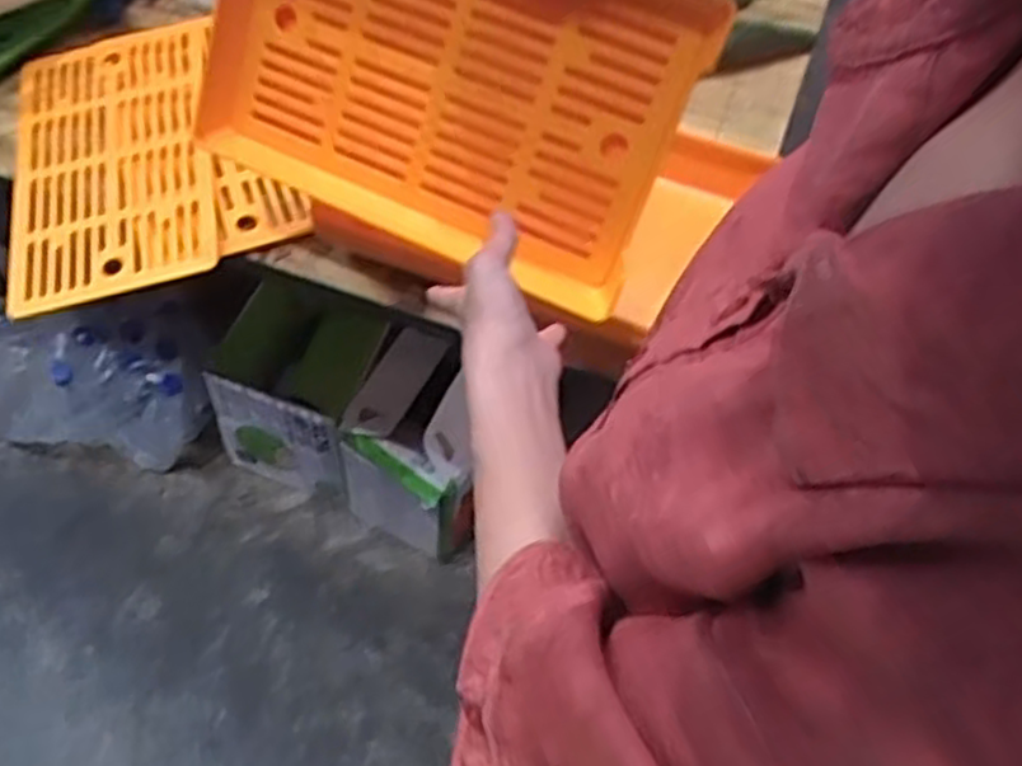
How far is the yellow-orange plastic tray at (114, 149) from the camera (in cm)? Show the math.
Edges: (112, 38), (112, 296)
Actual size ≈ 24.2 cm
Size in the image = 296 - 38 = 258 px
Focal length ≈ 940 px
Distance = focal length · actual size / size in the image = 940 · 24.2 / 258 = 88.2 cm
